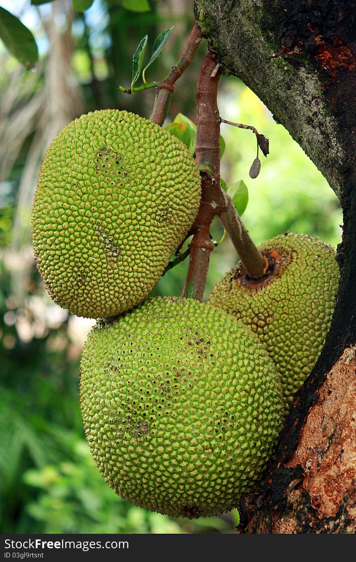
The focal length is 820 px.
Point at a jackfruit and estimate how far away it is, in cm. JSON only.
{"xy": [180, 407], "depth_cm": 101.3}
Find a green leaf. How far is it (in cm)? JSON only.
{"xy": [138, 60], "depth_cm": 116.6}
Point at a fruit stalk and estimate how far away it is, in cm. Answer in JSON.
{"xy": [207, 176], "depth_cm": 117.0}
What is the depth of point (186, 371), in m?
1.02
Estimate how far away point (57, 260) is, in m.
1.08
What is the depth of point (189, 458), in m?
1.01
